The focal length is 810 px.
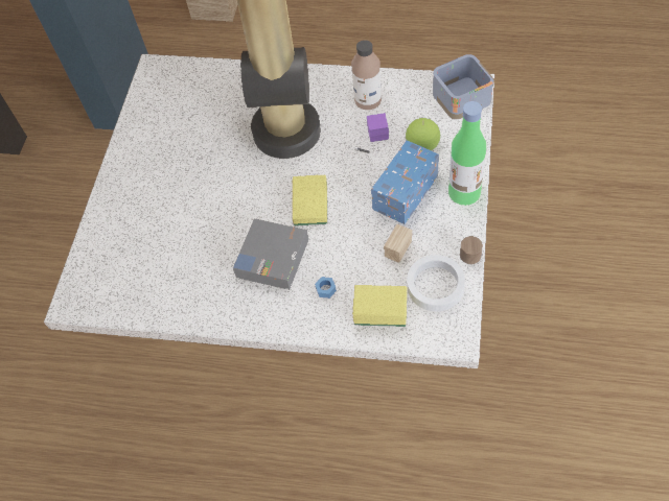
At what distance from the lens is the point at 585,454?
2.122m

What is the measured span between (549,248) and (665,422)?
60.8 centimetres

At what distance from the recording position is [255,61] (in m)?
1.401

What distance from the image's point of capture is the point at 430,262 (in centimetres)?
140.1

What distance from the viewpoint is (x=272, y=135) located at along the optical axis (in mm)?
1558

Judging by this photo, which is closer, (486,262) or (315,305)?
(315,305)

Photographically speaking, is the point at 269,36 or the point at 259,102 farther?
the point at 259,102

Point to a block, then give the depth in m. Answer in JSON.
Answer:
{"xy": [397, 243], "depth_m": 1.406}

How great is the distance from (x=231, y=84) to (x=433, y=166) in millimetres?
486

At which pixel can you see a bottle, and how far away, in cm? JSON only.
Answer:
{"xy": [366, 76], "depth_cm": 153.8}

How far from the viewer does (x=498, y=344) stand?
2308 millimetres

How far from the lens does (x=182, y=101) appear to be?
5.472 ft

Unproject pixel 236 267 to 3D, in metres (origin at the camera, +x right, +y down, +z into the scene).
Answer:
(-0.168, 0.030, 1.409)

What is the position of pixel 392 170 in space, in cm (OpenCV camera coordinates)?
(10.4, -14.3, 145.2)

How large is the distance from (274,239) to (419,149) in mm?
310

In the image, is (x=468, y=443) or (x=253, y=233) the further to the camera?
(x=468, y=443)

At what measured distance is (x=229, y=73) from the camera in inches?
66.91

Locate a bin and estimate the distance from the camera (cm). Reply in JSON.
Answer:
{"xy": [461, 84], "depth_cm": 163.2}

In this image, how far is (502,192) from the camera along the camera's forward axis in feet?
8.476

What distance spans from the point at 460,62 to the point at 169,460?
1319mm
